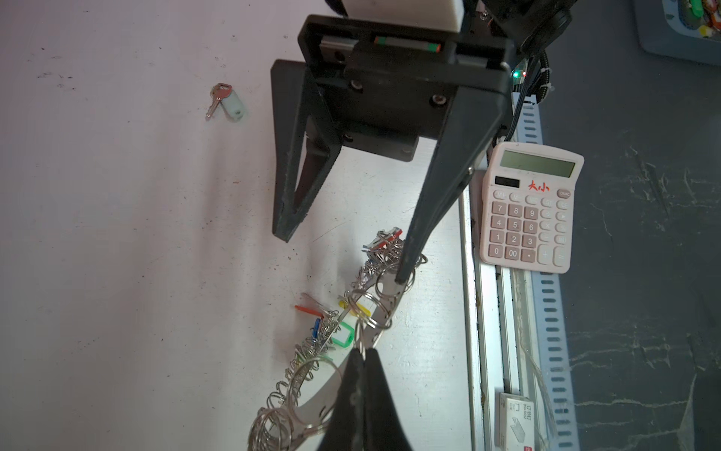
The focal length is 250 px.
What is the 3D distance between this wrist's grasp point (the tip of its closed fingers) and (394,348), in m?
0.23

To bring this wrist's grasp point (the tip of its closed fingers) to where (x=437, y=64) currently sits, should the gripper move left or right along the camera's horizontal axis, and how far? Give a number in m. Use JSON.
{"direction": "right", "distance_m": 0.032}

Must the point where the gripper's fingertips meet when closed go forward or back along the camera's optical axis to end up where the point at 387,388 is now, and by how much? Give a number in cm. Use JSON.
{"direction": "back", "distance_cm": 2.0}

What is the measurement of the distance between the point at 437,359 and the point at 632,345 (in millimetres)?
261

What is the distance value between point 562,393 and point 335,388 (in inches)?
13.55

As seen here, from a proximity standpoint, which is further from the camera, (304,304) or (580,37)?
(580,37)

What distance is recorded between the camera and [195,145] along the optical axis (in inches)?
12.89

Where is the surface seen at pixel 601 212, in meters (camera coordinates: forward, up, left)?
(0.362, 0.013, -0.344)

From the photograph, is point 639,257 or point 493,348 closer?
point 493,348

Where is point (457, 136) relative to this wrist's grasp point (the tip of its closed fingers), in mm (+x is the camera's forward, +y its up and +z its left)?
(10, 84, -40)

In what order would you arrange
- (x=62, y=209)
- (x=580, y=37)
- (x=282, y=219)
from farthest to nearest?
(x=580, y=37), (x=62, y=209), (x=282, y=219)

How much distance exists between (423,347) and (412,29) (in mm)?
299

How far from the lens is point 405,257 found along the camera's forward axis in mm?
112

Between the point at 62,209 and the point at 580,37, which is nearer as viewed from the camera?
the point at 62,209

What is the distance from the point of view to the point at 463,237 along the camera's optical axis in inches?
13.33

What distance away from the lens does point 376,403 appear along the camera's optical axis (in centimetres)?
6.8

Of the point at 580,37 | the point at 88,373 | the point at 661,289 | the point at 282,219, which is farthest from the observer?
the point at 580,37

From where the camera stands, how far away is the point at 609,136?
1.276 ft

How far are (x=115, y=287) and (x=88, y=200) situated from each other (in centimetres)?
10.6

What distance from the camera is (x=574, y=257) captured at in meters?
0.34

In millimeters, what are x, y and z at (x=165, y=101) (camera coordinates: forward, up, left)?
(335, 150, 261)

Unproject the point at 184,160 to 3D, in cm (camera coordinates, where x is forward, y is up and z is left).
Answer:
(32.2, 7.3, 22.7)

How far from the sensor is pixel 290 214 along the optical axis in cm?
12.8

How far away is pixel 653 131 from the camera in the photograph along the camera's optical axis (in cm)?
39.7

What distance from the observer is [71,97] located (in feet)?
1.06

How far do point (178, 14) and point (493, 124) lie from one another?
476mm

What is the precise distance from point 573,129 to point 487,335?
320 mm
